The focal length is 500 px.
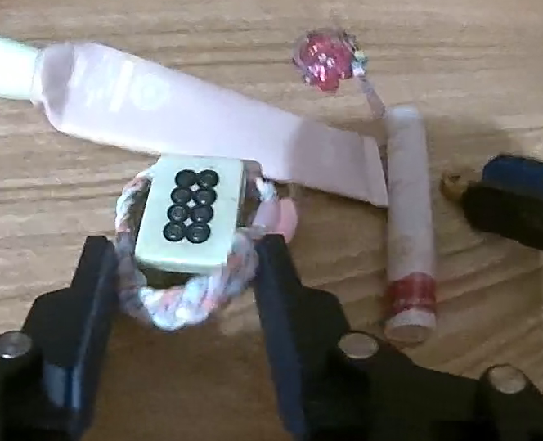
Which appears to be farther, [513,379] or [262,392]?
[262,392]

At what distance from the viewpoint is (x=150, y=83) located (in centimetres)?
15.3

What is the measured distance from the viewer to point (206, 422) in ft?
0.40

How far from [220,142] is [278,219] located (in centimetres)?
3.6

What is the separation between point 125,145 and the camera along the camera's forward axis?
0.495ft

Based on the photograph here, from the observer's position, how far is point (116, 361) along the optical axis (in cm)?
12.3

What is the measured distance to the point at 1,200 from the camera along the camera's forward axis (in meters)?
0.14

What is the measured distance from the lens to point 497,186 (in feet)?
0.53

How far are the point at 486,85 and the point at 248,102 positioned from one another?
0.430 ft

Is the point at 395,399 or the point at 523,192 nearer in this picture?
the point at 395,399

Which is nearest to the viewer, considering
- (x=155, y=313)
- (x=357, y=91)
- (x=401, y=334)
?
(x=155, y=313)

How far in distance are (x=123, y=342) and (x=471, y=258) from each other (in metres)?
0.12

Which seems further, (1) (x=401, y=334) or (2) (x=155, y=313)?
(1) (x=401, y=334)

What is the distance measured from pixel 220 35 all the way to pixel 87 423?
0.534ft

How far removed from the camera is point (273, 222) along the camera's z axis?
5.28 inches

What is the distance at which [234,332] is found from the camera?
136 mm

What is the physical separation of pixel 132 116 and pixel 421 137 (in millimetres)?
101

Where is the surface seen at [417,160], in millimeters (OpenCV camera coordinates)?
(50, -19, 167)

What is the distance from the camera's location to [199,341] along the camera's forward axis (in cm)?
13.2

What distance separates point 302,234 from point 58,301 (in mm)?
84

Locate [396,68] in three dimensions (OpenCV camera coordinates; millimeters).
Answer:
(57, -65, 212)

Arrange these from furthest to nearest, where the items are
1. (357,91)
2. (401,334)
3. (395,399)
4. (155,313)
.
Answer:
(357,91) → (401,334) → (155,313) → (395,399)

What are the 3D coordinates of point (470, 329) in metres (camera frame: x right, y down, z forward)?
(0.066, 0.038, 0.156)
